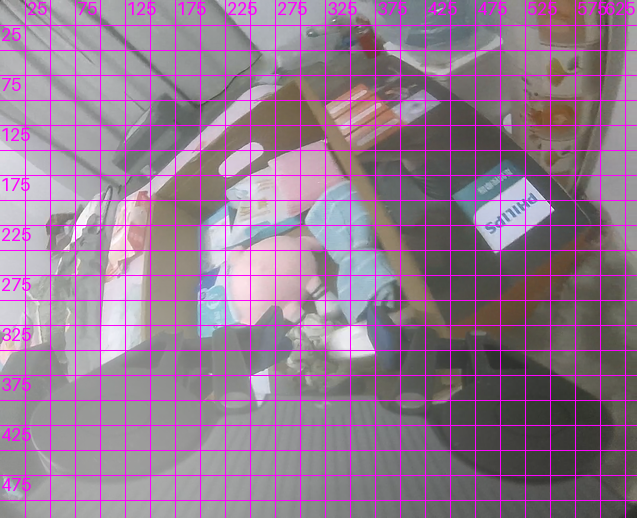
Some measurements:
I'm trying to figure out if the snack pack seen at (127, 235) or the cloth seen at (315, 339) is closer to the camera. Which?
The cloth is closest.
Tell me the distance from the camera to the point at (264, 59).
It's roughly 187.3 centimetres from the lens.
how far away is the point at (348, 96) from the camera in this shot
That's 52.5 centimetres.
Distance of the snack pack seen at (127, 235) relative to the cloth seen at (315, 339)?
Approximately 57.0 centimetres.
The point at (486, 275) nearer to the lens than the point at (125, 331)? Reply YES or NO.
YES
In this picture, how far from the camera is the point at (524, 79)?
Around 33.1 centimetres.
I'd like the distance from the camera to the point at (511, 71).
It's roughly 36.1 centimetres from the lens.
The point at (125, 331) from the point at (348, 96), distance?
Just about 66.4 centimetres.
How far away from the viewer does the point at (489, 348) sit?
About 7.7 centimetres.
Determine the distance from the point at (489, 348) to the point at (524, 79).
approx 46.7 centimetres
